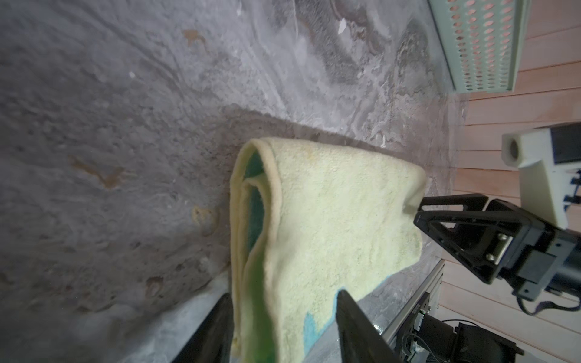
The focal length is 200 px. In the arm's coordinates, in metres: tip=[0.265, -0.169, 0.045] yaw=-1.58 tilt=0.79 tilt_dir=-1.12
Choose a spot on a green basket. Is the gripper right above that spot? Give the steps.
Green basket: at (481, 28)
Spot straight below the gripper: (262, 289)
Offset right in the picture ≈ 0.329 m
Offset up in the picture ≈ 0.219 m
Picture right, in the arm's axes = (cos(yaw), sin(yaw)) = (cos(-1.58), sin(-1.58)) = (-0.009, -1.000)
Picture up, in the arm's axes = (-sin(yaw), cos(yaw)) = (1.000, -0.009)
Move = offset right * picture right + offset up * picture up = 0.329 * (-0.009, -1.000) + 0.219 * (1.000, -0.009) = (0.216, -0.331) m
Goal = tip + move = (0.265, -0.169) + (0.216, -0.331) = (0.481, -0.500) m
Distance to move = sqrt(0.216^2 + (-0.331)^2) = 0.395 m
Lined up (within 0.02 m)? 0.395 >= 0.02, so no
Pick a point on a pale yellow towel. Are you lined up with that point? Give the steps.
Pale yellow towel: at (323, 203)
Spot straight below the gripper: (262, 289)
Offset right in the picture ≈ 0.052 m
Offset up in the picture ≈ 0.034 m
Picture right, in the arm's axes = (cos(yaw), sin(yaw)) = (cos(-1.58), sin(-1.58)) = (-0.009, -1.000)
Picture up, in the arm's axes = (-sin(yaw), cos(yaw)) = (1.000, -0.009)
Move = offset right * picture right + offset up * picture up = 0.052 * (-0.009, -1.000) + 0.034 * (1.000, -0.009) = (0.034, -0.052) m
Goal = tip + move = (0.265, -0.169) + (0.034, -0.052) = (0.299, -0.221) m
Distance to move = sqrt(0.034^2 + (-0.052)^2) = 0.062 m
Lined up (within 0.02 m)? 0.062 >= 0.02, so no
